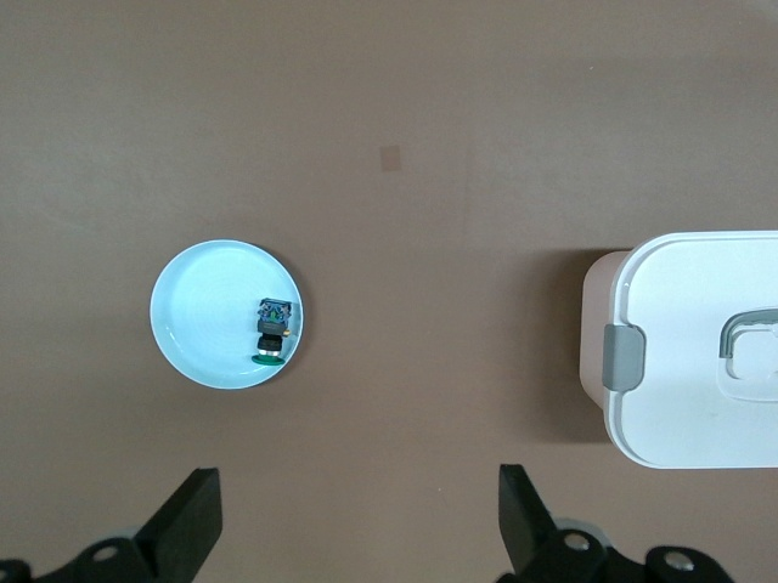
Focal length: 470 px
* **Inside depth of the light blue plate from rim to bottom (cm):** 1.5 centimetres
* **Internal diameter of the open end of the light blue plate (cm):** 17.2 centimetres
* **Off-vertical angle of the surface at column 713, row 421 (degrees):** 89°
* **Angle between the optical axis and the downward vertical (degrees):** 7°
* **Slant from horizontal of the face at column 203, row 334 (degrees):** 2°
